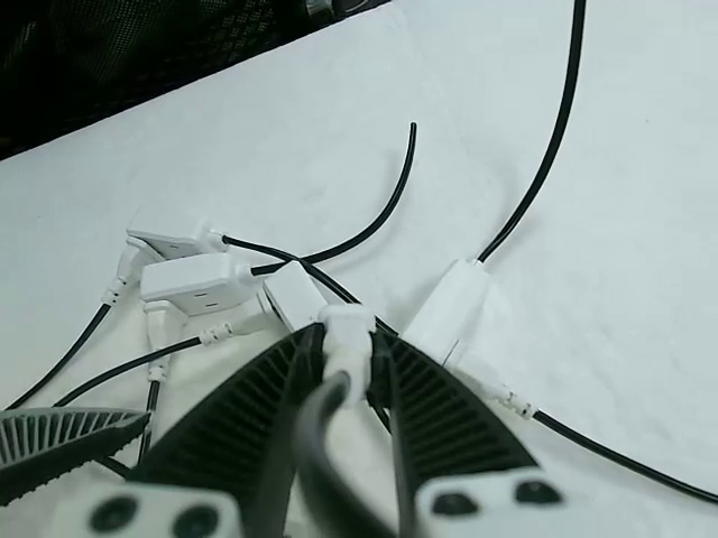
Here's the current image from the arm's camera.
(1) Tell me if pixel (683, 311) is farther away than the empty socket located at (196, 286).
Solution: nope
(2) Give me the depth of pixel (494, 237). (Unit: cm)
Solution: 24.8 cm
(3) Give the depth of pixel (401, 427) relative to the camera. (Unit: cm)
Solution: 9.8 cm
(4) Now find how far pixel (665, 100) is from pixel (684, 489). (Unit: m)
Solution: 0.187 m
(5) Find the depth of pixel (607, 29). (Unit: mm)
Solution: 295 mm
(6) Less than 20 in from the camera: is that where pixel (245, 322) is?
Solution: yep
